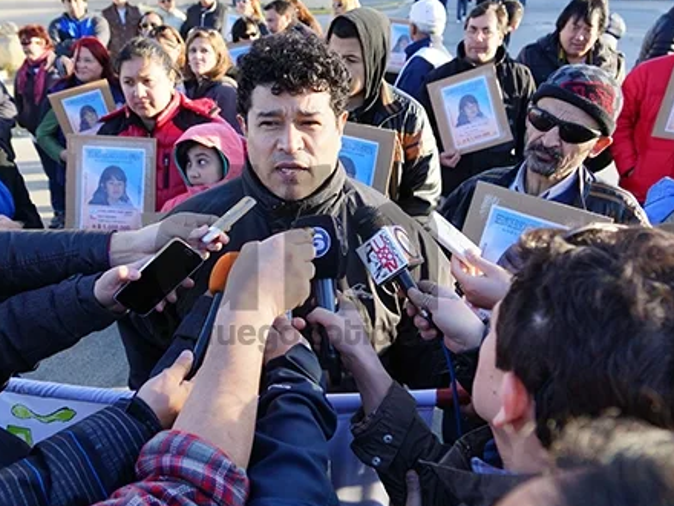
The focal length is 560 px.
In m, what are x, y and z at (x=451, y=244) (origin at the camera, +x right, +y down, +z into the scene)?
(0.32, -0.02, 1.60)

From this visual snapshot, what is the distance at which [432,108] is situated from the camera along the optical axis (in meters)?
3.74

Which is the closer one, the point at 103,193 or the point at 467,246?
the point at 467,246

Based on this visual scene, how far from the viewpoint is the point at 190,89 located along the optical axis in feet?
15.7

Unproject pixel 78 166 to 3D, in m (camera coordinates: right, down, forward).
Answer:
(-1.26, -0.42, 2.67)

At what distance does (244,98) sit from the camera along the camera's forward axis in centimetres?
207

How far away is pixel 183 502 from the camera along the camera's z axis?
90 cm

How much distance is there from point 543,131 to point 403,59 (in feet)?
13.8

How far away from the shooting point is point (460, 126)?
140 inches

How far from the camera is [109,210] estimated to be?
2.70 meters

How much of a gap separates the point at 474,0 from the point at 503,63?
19385 millimetres

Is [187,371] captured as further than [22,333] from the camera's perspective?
No

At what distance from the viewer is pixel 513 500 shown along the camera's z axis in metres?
0.59

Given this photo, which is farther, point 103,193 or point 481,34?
point 481,34

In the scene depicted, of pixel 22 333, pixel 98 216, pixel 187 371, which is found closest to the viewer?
pixel 187 371

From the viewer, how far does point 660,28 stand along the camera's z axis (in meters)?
5.41

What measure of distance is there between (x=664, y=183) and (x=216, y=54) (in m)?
3.32

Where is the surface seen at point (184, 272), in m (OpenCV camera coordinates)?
(-0.44, 0.06, 1.60)

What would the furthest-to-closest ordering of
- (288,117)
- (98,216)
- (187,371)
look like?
(98,216)
(288,117)
(187,371)

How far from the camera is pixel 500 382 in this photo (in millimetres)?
1073

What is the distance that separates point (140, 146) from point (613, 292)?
2339 millimetres

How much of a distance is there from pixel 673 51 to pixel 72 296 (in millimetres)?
5535

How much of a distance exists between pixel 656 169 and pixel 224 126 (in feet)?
8.40
